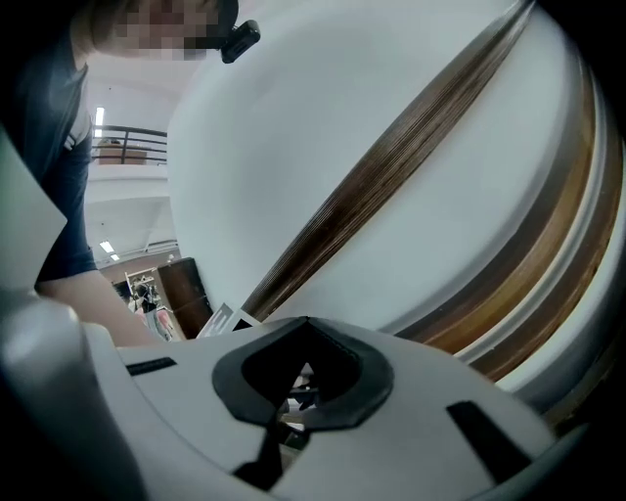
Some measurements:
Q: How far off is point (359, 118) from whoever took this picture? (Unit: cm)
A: 19.5
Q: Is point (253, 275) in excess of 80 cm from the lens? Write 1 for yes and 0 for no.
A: 0
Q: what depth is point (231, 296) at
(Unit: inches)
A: 16.3
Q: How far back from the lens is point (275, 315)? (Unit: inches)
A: 13.9
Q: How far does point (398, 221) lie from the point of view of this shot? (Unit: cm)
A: 21.1
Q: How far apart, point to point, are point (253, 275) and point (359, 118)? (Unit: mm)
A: 395
